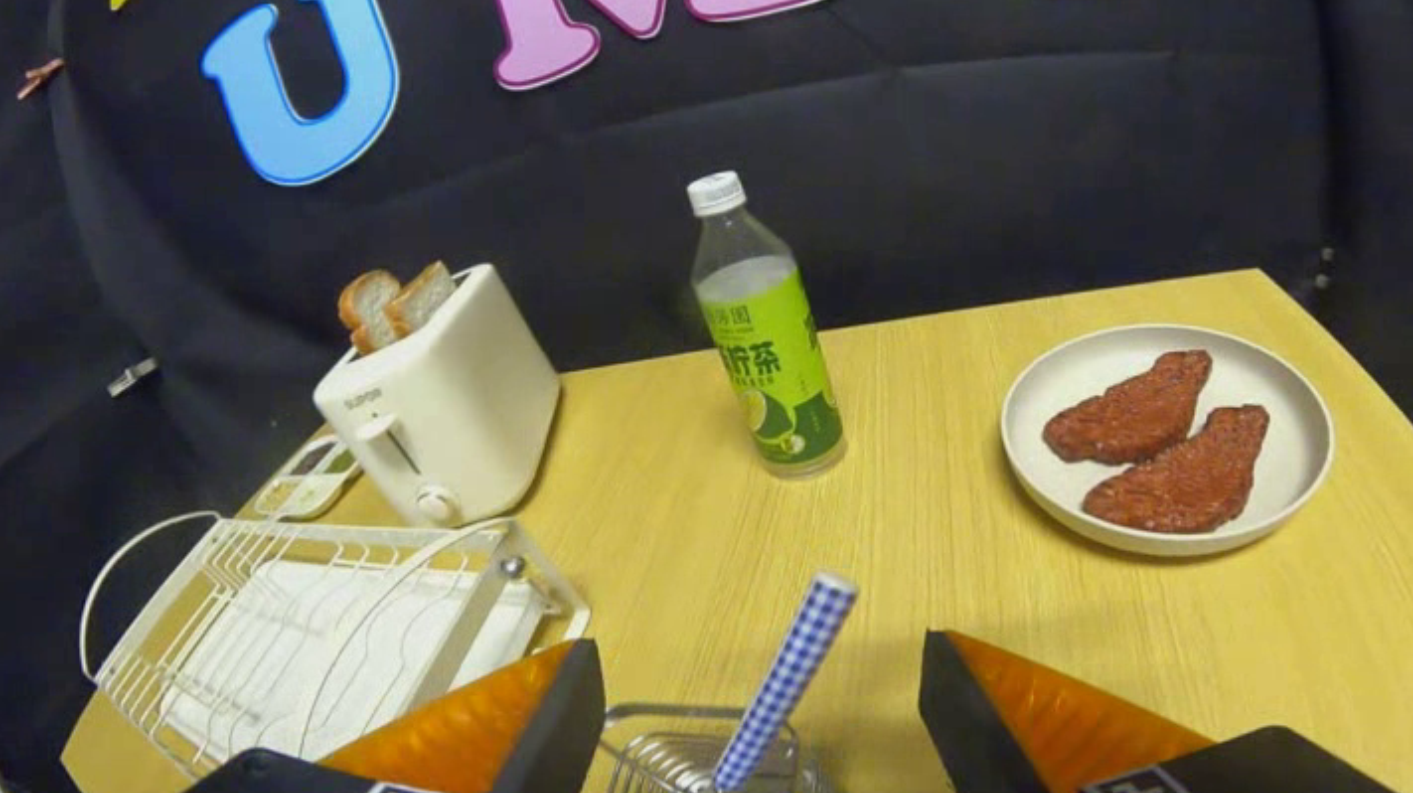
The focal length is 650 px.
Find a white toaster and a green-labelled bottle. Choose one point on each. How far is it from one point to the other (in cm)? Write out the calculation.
White toaster: at (434, 404), depth ≈ 38.3 cm
Green-labelled bottle: at (752, 295), depth ≈ 32.8 cm
Difference across the image ≈ 21.8 cm
Depth difference = 38.3 - 32.8 = 5.5 cm
Total distance = √(difference across the image² + depth difference²) = √(21.8² + 5.5²) = 22.5 cm
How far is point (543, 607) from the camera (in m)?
0.329
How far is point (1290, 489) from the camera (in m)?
0.252
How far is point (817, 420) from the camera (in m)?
0.376
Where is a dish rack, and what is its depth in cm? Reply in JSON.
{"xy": [311, 627], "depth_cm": 37.4}
